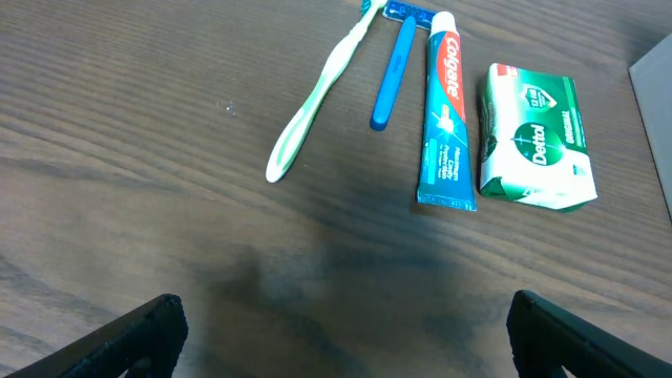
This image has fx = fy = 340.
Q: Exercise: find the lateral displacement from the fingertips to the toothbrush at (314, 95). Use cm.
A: 1.4 left
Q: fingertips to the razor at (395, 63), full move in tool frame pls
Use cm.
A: 3.8 right, then 4.8 up, then 17.2 forward
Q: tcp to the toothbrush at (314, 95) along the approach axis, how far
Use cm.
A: 14.2
